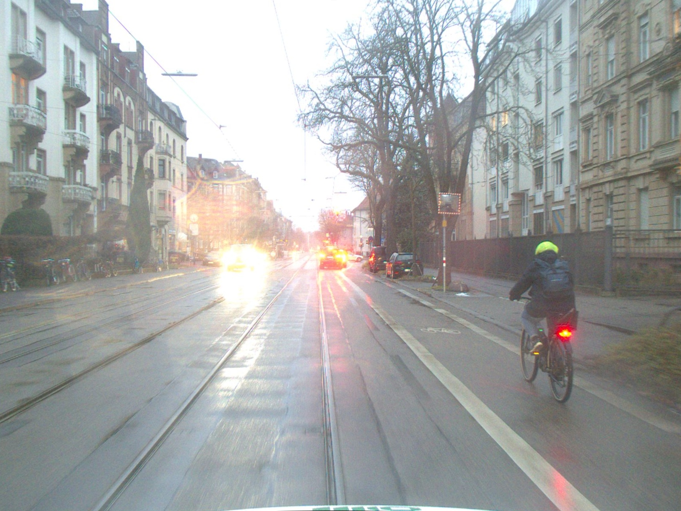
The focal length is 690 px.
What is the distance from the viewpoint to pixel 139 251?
139 feet

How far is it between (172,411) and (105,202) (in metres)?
52.3

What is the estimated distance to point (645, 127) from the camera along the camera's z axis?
32.5 meters

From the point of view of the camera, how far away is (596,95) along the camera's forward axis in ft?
120

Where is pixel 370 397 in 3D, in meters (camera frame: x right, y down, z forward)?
(0.32, 1.41, 7.21)

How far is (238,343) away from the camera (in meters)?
11.5

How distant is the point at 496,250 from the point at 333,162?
17435 millimetres

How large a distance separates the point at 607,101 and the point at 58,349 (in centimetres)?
3155

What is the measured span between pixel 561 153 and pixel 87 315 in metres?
33.3

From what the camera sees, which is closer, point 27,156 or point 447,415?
point 447,415

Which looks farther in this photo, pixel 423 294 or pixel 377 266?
pixel 377 266

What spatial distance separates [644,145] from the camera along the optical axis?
106 ft

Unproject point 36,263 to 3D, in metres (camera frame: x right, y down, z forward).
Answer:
(-12.23, 0.31, 27.46)

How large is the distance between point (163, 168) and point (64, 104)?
101 feet

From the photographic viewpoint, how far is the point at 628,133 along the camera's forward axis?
33.2m

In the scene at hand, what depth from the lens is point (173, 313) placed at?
16.2m

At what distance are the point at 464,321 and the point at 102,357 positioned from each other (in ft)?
27.7

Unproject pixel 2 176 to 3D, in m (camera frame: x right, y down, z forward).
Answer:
(-18.10, -4.03, 36.57)

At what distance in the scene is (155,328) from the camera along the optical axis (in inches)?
532

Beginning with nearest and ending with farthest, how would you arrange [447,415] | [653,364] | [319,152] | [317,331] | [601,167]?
[447,415], [653,364], [317,331], [601,167], [319,152]

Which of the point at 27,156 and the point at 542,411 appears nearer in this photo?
the point at 542,411

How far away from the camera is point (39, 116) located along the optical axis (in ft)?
127

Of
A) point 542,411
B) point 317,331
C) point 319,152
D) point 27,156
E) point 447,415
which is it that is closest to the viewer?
point 447,415
